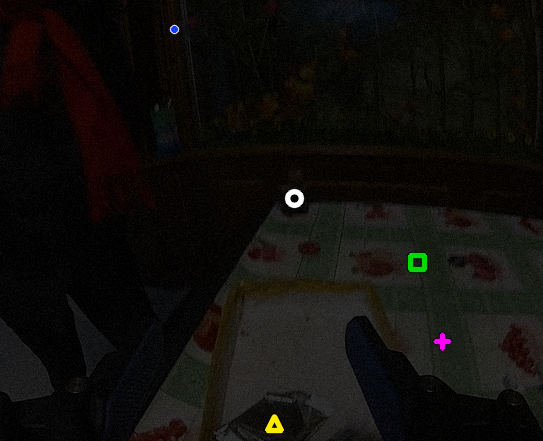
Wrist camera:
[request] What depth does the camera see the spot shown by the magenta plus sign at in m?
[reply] 0.335 m.
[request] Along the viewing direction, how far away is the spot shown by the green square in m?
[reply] 0.496 m.
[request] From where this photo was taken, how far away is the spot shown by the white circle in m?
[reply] 0.687 m.
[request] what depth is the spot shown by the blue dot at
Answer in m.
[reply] 1.218 m.
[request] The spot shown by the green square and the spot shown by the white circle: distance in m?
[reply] 0.303 m.
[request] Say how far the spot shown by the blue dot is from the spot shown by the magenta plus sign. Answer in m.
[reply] 1.524 m.
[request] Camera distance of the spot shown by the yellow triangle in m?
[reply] 0.242 m.
